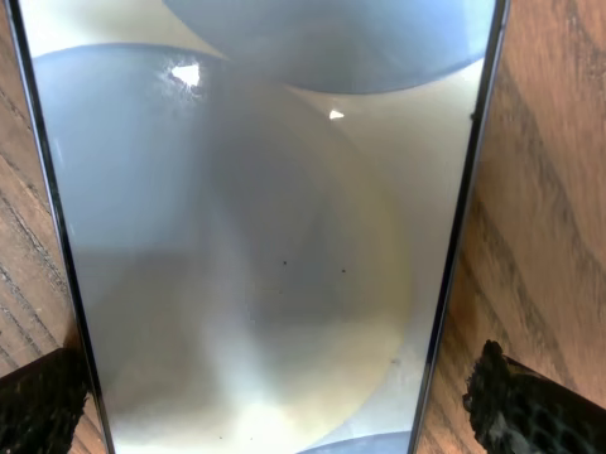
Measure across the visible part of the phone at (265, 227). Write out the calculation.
Actual span ~ 8.5 cm
Endpoints: (56, 227), (460, 227)
Span in the image = 460 - 56 = 404 px
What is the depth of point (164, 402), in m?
0.100
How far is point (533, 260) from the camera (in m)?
0.094
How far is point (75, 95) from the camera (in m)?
0.072
